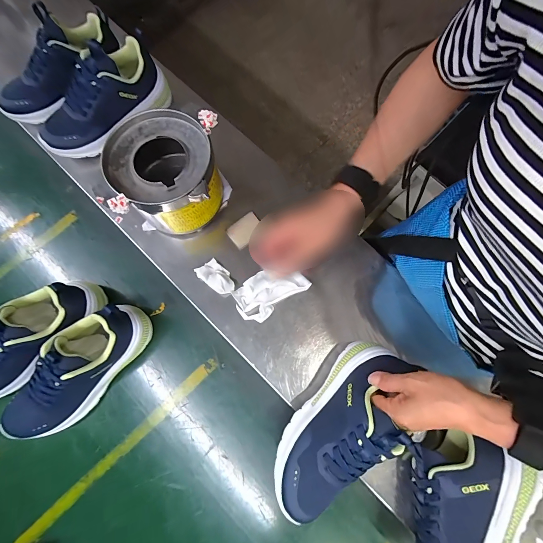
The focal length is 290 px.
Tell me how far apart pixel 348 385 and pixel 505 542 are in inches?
8.66

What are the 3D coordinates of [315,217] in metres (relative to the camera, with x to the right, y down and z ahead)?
(0.050, -0.062, 0.328)

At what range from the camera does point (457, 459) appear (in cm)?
34.6

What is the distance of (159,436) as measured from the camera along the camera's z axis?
0.428 m

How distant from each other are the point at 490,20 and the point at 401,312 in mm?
378

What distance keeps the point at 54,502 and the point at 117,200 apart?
1.381 ft

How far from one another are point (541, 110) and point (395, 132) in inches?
6.14

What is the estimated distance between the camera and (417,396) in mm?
289

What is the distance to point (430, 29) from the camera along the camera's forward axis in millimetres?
1489

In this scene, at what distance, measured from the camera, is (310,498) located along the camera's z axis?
0.333m

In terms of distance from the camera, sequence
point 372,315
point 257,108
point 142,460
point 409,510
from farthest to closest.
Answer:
point 257,108 > point 372,315 > point 142,460 > point 409,510

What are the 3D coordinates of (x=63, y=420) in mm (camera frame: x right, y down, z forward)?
(-288, 206, 400)

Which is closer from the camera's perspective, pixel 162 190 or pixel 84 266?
pixel 162 190

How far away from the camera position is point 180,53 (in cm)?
125.2

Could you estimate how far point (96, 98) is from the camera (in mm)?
435

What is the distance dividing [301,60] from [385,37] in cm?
42.9

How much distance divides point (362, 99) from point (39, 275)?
1432 mm

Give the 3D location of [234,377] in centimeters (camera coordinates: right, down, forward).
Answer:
(-5.7, 16.3, 44.4)

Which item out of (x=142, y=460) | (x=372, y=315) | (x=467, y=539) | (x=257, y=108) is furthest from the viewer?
(x=257, y=108)

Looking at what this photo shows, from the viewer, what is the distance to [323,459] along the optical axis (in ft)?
1.100

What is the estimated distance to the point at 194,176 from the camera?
0.380m

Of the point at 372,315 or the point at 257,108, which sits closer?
the point at 372,315

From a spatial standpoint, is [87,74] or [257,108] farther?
[257,108]
